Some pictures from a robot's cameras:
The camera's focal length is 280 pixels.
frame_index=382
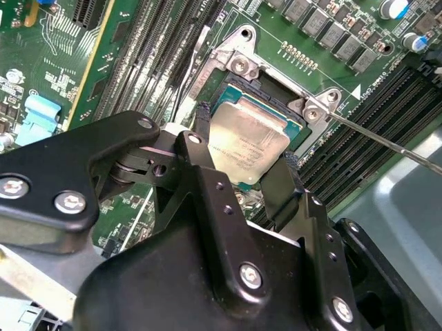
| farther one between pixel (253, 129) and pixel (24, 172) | pixel (253, 129) |
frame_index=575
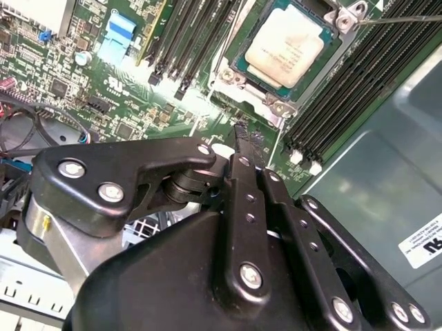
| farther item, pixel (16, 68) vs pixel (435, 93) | pixel (16, 68) |
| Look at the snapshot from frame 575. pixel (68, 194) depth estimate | 6.4 cm |
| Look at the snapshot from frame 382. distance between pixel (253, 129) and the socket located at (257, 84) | 2.3 cm |
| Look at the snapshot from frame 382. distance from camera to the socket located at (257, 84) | 14.1 cm |
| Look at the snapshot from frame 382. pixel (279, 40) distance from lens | 13.1 cm |
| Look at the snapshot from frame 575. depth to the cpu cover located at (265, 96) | 20.6 cm |
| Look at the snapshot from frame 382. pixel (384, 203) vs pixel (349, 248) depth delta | 5.7 cm |
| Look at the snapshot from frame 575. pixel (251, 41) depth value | 18.6 cm |
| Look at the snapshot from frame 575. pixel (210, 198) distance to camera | 11.6 cm |
